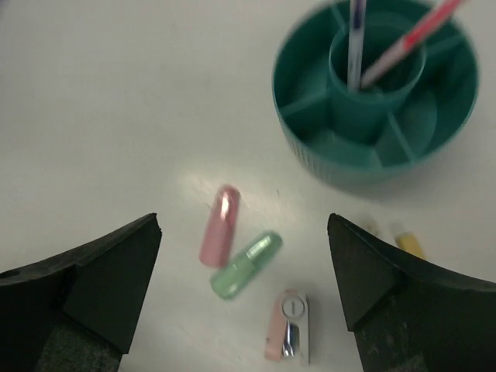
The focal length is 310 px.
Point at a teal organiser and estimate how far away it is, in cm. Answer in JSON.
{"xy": [352, 137], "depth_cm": 27.4}
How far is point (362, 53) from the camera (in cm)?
23.2
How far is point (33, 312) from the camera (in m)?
0.066
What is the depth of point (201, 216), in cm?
33.1
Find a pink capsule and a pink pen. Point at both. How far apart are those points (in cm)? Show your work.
Pink capsule: pixel (219, 232), depth ≈ 31.3 cm
Pink pen: pixel (439, 15), depth ≈ 17.6 cm
Gap across the image ≈ 20.7 cm
Depth gap = 31.3 - 17.6 = 13.7 cm
Distance = √(gap across the image² + depth gap²) = √(20.7² + 13.7²) = 24.8 cm
